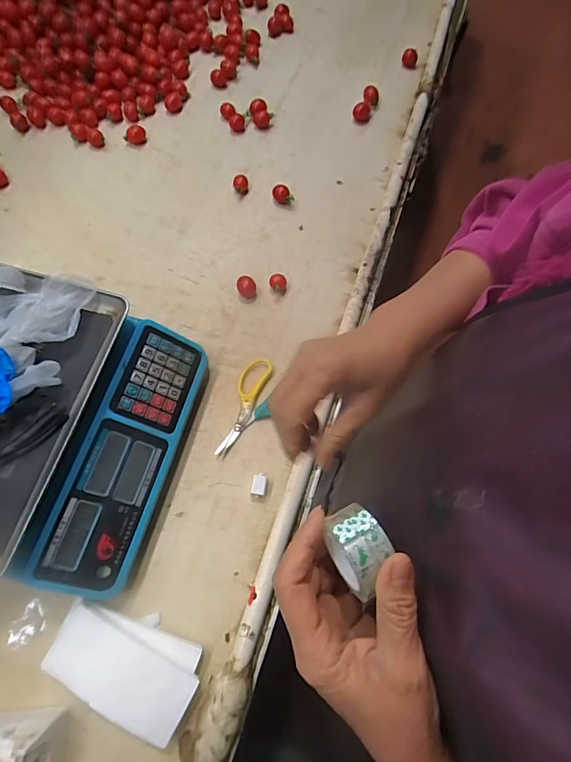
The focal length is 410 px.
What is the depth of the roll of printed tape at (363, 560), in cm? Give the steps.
Endpoints: (326, 517), (374, 599)
Real span ≈ 5.6 cm
Span in pixels = √((374 − 326)² + (599 − 517)²) = 95 px
Depth = focal length × real span / span in pixels = 410 × 5.6 / 95 = 24.2 cm
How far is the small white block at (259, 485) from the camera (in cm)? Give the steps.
Endpoints: (259, 473), (259, 497)
Real span ≈ 3.2 cm
Span in pixels = 497 − 473 = 24 px
Depth = focal length × real span / span in pixels = 410 × 3.2 / 24 = 54.7 cm
